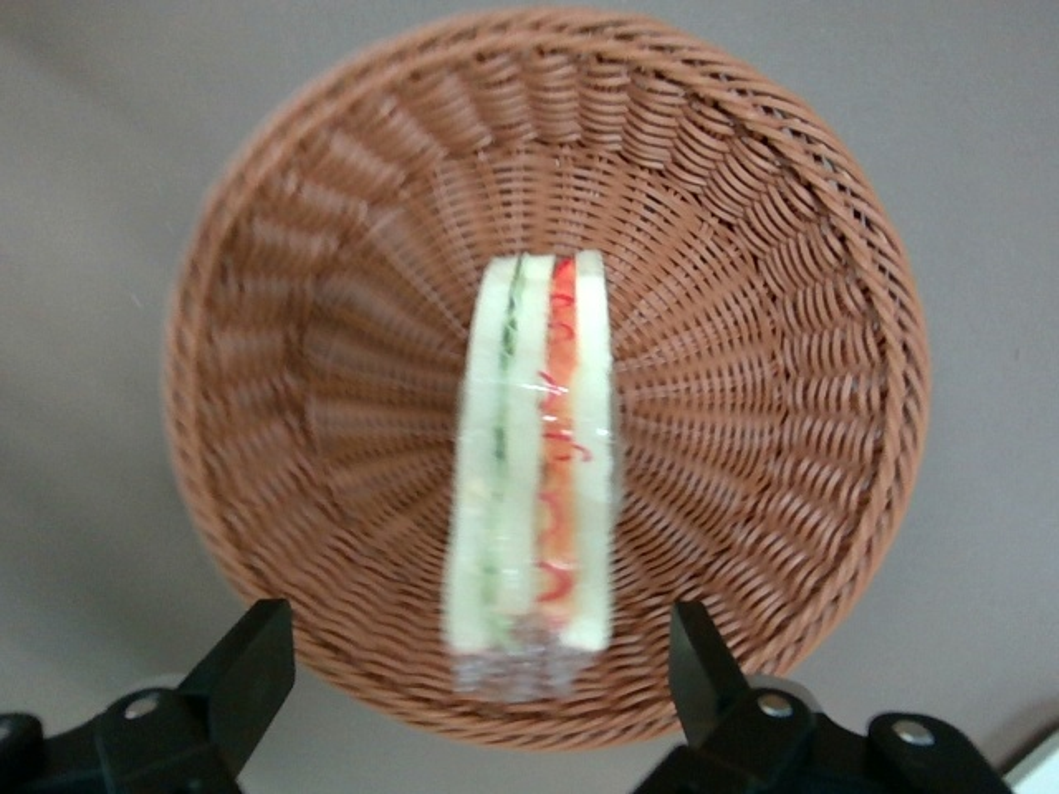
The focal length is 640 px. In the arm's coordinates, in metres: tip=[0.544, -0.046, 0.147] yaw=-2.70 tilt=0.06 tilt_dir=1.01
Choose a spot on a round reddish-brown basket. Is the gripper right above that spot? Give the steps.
Round reddish-brown basket: at (483, 136)
Spot straight below the gripper: (497, 561)
Error right in the picture: about -0.012 m
Error up in the picture: about 0.139 m
Picture right, in the arm's axes = (cos(yaw), sin(yaw)) = (cos(-2.70), sin(-2.70)) = (-0.904, -0.427)
Picture up, in the arm's axes = (-sin(yaw), cos(yaw)) = (0.427, -0.904)
Move = error right * picture right + error up * picture up = -0.012 * (-0.904, -0.427) + 0.139 * (0.427, -0.904) = (0.070, -0.121) m
Target = tip + move = (0.544, -0.046) + (0.070, -0.121) = (0.614, -0.167) m
Length of the move = sqrt(0.070^2 + (-0.121)^2) = 0.140 m
Lined up (within 0.02 m)? 0.140 >= 0.02, so no
